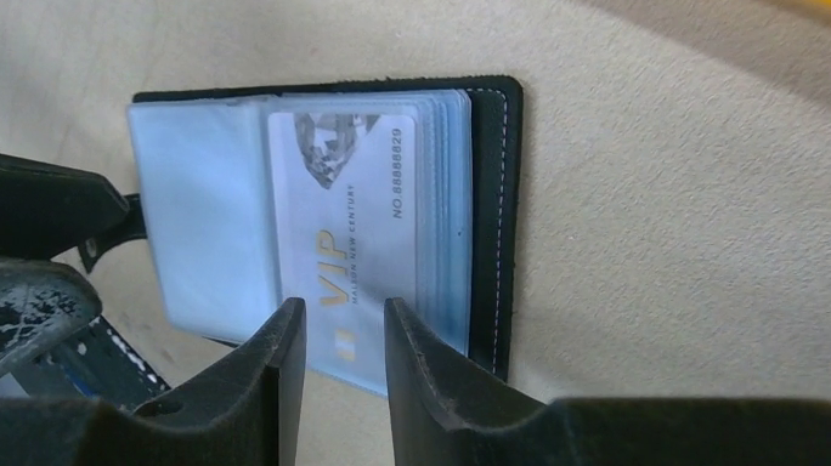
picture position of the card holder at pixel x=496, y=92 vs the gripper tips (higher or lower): Higher.
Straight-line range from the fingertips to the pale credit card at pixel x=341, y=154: 4.5 centimeters.
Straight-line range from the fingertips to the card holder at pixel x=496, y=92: 7.0 centimeters.
